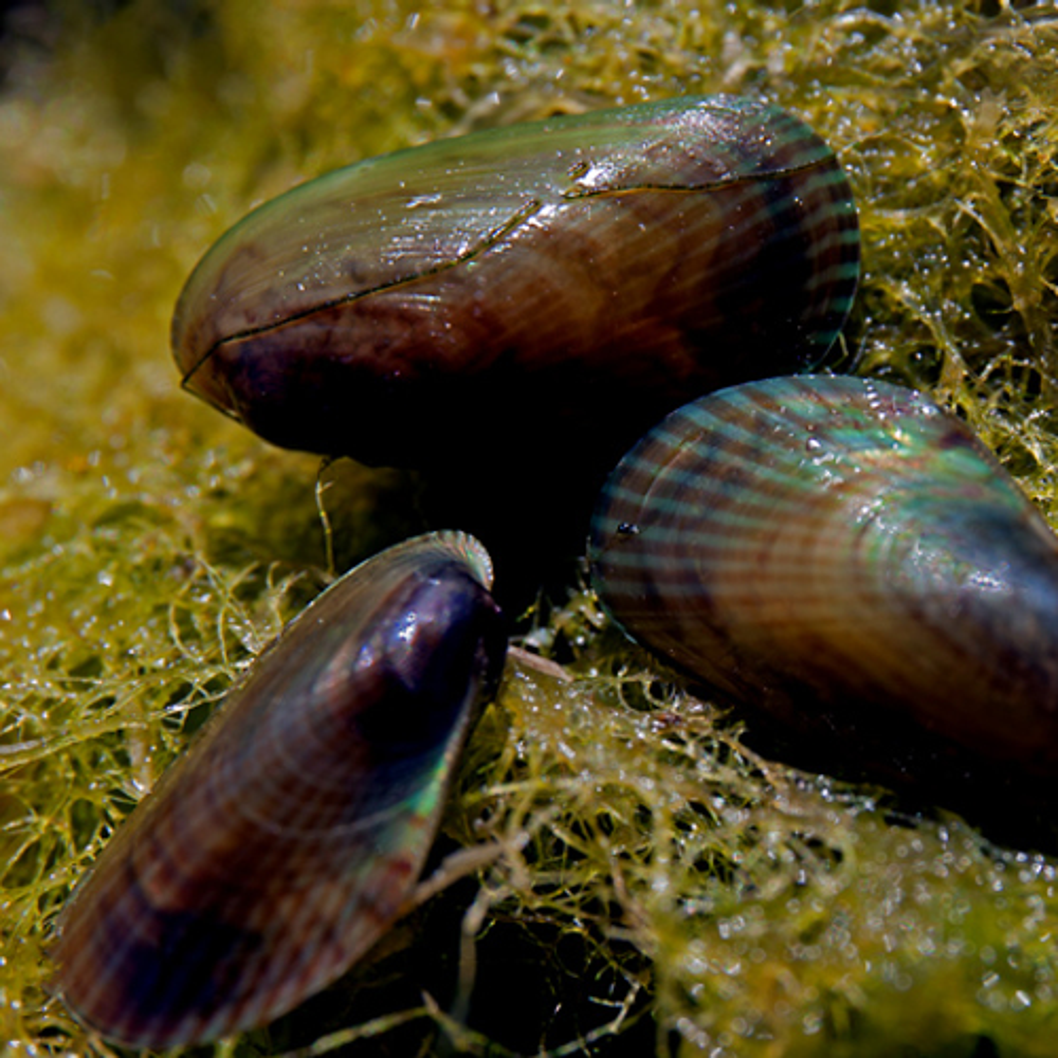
the iridescent shell near (523, 286) width, estimated (millimetres): 13
the iridescent shell near (523, 286) measured length (millimetres): 27
the iridescent shell near (523, 286) depth (millimetres): 63
